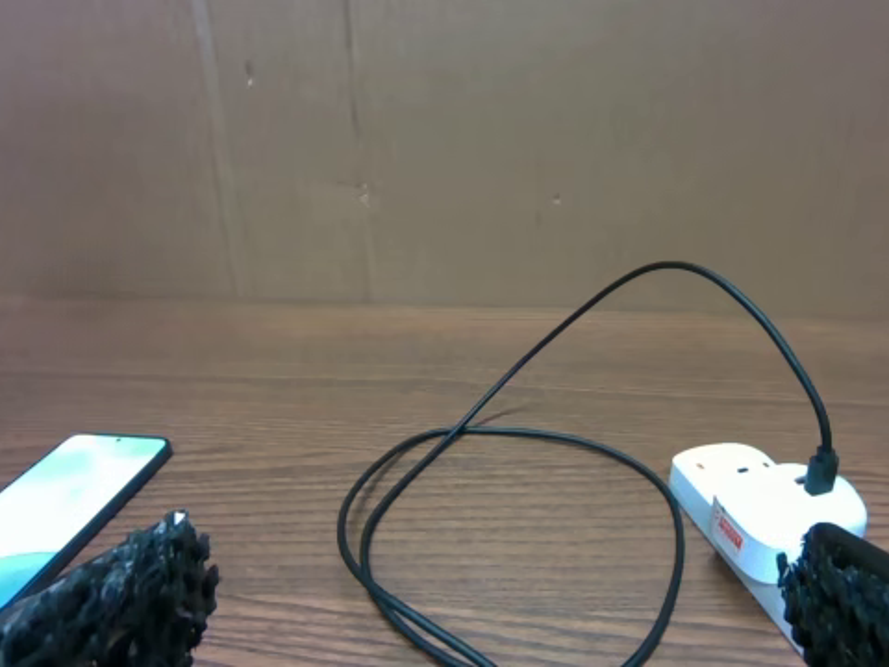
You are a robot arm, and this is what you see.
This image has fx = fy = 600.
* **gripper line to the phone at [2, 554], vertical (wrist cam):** 17 centimeters down
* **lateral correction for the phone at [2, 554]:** Left
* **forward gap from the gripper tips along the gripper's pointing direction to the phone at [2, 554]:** 17 centimeters
